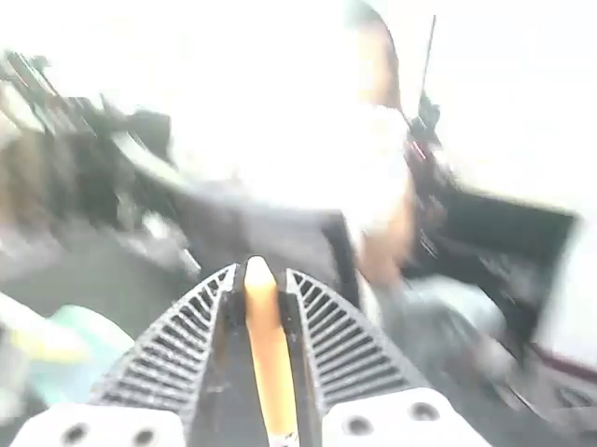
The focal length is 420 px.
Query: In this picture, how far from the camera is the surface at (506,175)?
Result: Maybe 124.1 centimeters.
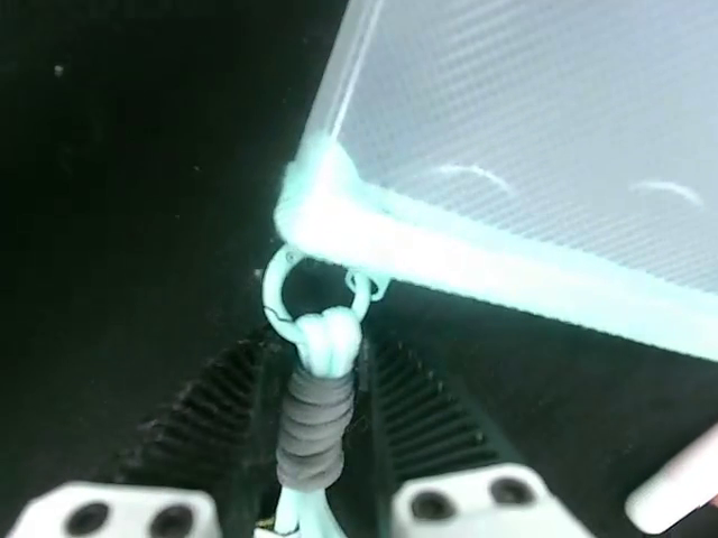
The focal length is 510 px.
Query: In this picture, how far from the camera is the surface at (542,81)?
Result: Maybe 10.1 centimeters.
